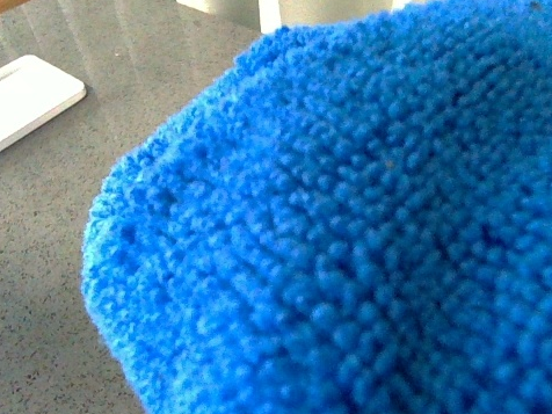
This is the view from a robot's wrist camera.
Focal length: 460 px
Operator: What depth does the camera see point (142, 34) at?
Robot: about 0.616 m
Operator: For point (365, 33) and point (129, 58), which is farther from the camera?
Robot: point (129, 58)
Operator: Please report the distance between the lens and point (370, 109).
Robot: about 0.072 m
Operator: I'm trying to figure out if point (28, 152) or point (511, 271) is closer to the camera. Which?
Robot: point (511, 271)
